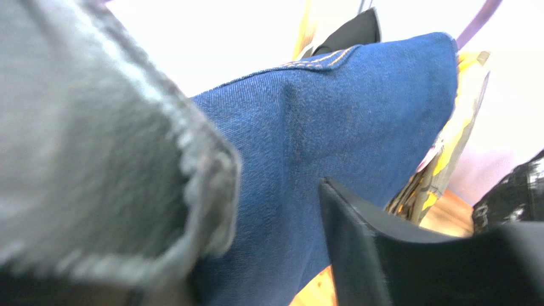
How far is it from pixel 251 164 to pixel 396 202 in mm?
383

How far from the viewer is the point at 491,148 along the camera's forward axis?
589 millimetres

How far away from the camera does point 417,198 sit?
380mm

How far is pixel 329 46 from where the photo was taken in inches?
16.82

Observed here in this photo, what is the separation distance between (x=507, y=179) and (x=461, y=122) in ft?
0.633

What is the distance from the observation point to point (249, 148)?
9.7 centimetres

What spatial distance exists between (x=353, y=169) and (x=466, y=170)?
0.647 meters

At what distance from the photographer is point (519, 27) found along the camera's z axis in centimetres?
48.8

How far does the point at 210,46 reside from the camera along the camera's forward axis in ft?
1.716

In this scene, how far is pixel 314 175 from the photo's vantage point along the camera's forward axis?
5.09 inches

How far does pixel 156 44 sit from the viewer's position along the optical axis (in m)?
0.476

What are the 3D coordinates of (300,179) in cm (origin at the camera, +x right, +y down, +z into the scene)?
(1.4, 1.2, 12.1)

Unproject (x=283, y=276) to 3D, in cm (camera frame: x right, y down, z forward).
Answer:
(0.7, 5.5, 12.1)

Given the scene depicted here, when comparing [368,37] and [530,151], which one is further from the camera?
[530,151]

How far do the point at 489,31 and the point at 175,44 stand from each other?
59.3cm

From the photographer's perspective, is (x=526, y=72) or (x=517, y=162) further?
(x=517, y=162)

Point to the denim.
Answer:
(332,115)

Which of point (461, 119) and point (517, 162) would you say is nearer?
point (461, 119)
